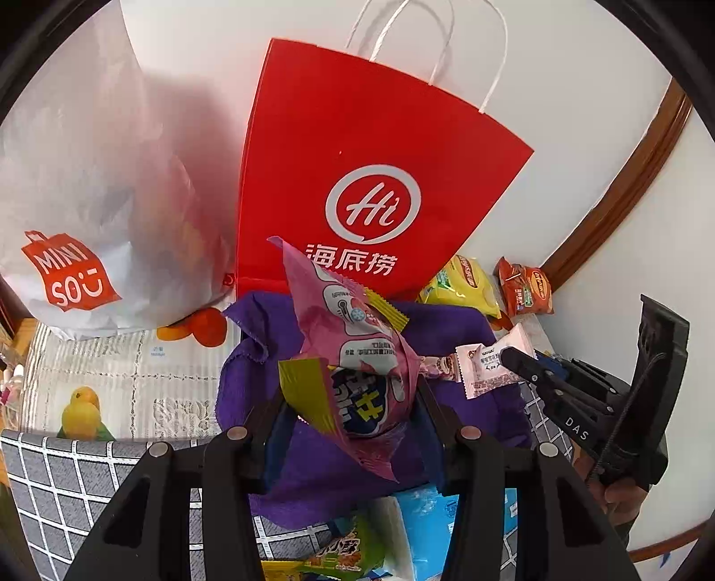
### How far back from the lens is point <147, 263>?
The distance between the lens and point <147, 263> is 0.167 m.

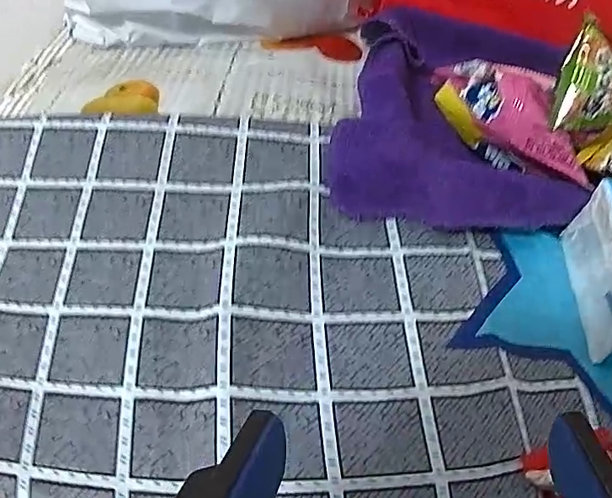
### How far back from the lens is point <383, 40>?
The distance between the lens and point <383, 40> is 0.337 m.

